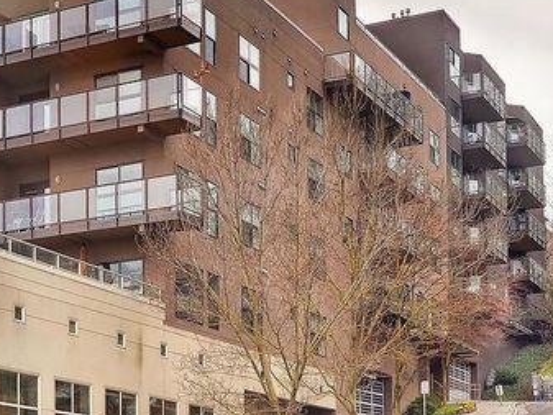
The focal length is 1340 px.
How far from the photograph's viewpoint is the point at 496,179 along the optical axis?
79.3 meters

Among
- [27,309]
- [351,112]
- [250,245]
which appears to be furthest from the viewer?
[351,112]

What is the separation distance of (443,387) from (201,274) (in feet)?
82.8

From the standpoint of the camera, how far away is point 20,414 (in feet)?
114

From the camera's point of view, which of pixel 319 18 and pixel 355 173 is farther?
pixel 319 18

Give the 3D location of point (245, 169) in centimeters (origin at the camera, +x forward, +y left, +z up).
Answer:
(4181, 97, 117)

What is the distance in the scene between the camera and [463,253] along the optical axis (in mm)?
53827

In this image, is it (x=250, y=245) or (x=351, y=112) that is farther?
(x=351, y=112)

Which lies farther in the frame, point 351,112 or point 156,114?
point 351,112

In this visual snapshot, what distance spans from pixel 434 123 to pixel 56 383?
3462 centimetres

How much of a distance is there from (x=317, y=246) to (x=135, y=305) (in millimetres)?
6244

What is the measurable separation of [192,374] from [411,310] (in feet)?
31.2

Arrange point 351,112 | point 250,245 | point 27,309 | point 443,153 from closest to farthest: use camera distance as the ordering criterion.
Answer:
point 27,309, point 250,245, point 351,112, point 443,153

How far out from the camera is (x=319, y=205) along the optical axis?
144 ft

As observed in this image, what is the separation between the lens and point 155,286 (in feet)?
140

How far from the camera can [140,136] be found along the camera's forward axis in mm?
43406

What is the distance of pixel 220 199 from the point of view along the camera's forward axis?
137ft

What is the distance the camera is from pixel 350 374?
42.9 metres

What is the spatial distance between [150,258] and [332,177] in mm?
7249

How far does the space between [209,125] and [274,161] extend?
113 inches

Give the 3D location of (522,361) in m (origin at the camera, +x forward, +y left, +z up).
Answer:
(80.89, -14.62, -9.17)

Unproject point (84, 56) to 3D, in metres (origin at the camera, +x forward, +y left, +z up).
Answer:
(44.29, 6.36, 5.01)

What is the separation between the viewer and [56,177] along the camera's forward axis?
148 ft
